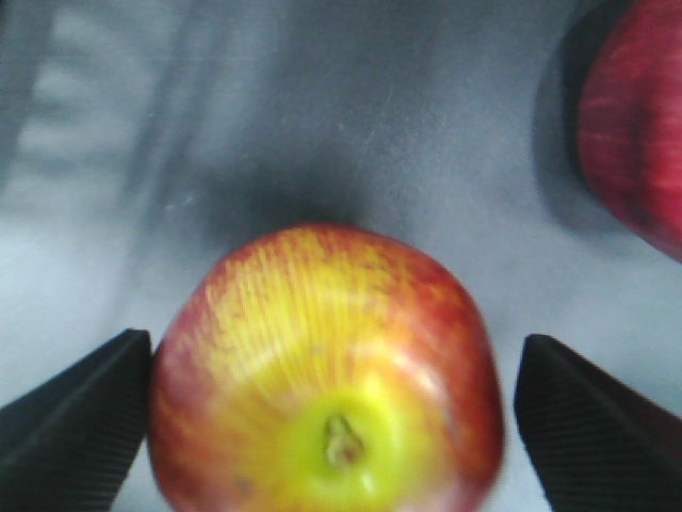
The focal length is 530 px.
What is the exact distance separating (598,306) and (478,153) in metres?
0.060

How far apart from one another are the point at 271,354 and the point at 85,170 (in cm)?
9.9

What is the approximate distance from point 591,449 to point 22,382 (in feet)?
0.544

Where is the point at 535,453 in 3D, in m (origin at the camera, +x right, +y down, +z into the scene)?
(0.038, 0.044, 0.108)

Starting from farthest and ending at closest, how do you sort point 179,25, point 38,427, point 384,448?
point 179,25, point 384,448, point 38,427

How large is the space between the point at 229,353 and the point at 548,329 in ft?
0.354

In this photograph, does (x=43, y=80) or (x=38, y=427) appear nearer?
(x=38, y=427)

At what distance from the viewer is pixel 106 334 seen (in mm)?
164

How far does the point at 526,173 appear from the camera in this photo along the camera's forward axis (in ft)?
0.517

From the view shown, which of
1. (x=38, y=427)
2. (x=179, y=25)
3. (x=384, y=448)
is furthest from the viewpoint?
(x=179, y=25)

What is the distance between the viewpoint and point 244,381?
9.4 centimetres

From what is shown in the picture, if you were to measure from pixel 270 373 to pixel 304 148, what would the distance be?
0.264ft

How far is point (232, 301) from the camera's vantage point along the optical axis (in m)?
0.100

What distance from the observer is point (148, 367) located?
10.1 centimetres

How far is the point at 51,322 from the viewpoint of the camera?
6.43 inches

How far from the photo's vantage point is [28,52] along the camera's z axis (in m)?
0.153

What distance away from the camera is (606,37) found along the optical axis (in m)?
0.153

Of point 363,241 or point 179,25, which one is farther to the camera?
point 179,25

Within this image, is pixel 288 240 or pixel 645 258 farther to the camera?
pixel 645 258

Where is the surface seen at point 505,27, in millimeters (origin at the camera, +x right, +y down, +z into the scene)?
(45, -61, 153)

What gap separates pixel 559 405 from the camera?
9.2 cm

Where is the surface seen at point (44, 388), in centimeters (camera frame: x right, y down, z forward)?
(-5.1, 2.5, 8.7)
